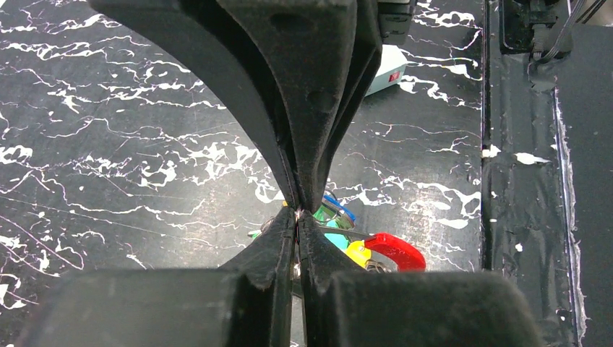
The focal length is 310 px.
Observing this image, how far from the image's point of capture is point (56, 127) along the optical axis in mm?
379

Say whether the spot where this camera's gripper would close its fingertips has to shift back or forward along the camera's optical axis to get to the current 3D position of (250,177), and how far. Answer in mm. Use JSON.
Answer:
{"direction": "forward", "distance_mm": 176}

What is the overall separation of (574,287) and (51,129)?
1.860ft

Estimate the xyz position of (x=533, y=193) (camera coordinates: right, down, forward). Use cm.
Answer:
(21.9, 1.6, 29.0)

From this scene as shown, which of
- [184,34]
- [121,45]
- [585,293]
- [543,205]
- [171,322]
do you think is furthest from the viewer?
[121,45]

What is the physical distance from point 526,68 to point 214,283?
0.42 metres

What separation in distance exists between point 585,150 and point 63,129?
0.57 metres

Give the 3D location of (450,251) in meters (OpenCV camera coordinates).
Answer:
(0.134, 0.067, 0.278)

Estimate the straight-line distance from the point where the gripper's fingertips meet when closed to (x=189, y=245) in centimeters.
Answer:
19.5

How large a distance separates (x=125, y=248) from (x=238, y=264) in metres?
0.28

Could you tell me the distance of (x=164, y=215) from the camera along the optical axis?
1.050 feet

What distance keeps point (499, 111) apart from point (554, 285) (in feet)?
0.57

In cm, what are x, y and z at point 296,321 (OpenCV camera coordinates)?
(-0.1, 4.0, 8.6)

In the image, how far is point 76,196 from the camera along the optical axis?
1.113 ft

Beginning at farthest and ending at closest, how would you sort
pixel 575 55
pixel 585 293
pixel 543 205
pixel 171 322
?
1. pixel 575 55
2. pixel 543 205
3. pixel 585 293
4. pixel 171 322

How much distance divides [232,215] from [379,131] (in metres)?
0.17

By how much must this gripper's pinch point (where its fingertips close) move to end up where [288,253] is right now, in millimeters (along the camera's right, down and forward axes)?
(-1, 4, -59)

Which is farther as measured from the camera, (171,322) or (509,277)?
(509,277)

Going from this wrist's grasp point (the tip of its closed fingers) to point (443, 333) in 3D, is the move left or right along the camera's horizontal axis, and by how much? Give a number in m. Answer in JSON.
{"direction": "right", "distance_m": 0.016}

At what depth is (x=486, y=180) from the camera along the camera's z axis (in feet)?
0.99

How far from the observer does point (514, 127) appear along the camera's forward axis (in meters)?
0.32

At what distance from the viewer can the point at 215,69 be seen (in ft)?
0.27

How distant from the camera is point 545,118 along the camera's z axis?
0.32 meters

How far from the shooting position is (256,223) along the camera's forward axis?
1.005ft

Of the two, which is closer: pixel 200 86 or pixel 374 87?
pixel 374 87

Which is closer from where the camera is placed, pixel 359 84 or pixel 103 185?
pixel 359 84

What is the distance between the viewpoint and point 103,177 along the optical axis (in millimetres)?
345
